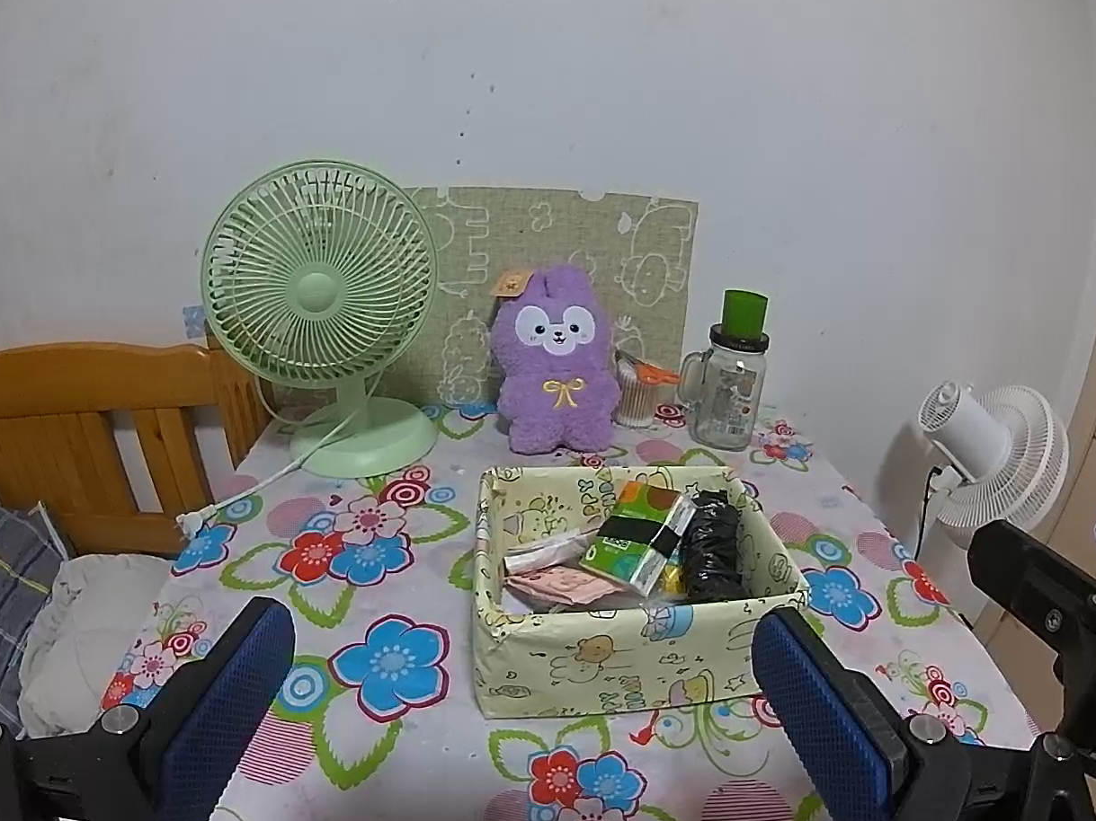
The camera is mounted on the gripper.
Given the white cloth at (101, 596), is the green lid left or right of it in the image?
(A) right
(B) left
A
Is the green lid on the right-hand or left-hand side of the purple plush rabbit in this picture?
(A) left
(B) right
B
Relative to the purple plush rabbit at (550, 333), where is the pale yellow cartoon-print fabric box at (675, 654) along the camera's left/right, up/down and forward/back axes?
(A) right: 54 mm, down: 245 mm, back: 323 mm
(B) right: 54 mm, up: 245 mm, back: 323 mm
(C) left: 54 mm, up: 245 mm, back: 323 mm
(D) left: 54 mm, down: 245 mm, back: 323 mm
A
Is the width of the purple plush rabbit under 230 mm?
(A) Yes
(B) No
A
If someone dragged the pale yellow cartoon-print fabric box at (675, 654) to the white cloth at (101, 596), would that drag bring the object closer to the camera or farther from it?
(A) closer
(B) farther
B
